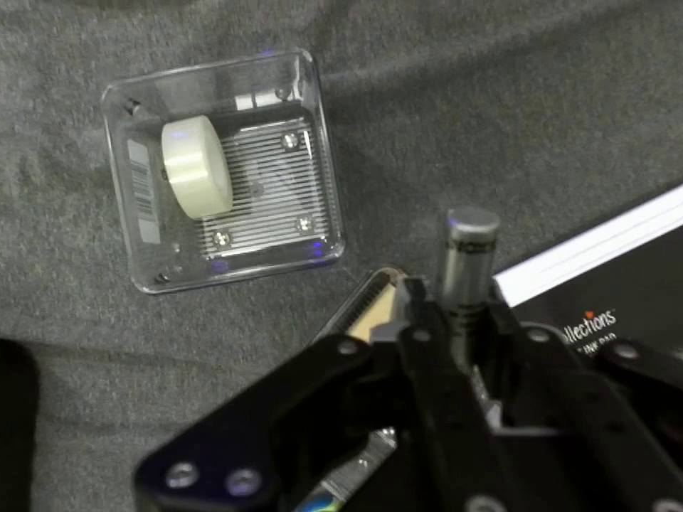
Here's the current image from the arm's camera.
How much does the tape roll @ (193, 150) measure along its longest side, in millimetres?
Roughly 52 mm.
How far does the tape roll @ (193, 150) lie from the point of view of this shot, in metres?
0.269 m, roughly.
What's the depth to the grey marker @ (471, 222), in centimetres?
14.3 cm or so.
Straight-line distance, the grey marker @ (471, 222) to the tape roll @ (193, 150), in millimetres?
Roughly 177 mm in a straight line.
